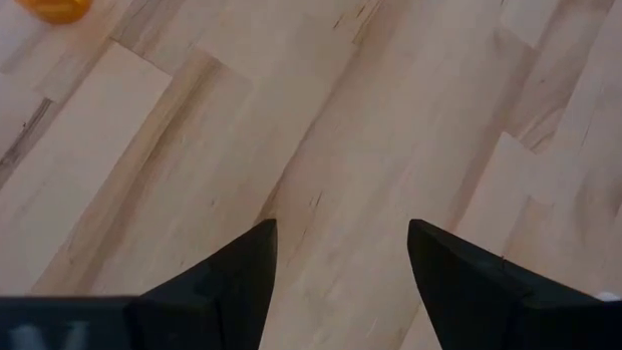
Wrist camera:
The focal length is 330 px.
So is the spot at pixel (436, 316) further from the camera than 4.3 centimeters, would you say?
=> Yes.
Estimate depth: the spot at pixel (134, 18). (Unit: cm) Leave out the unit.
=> 20.9
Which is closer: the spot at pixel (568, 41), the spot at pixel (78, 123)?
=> spot at pixel (78, 123)
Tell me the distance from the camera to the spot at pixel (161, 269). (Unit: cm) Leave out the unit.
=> 20.4
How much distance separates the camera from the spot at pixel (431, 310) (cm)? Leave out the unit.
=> 8.8
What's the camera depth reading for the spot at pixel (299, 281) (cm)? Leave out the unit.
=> 22.2
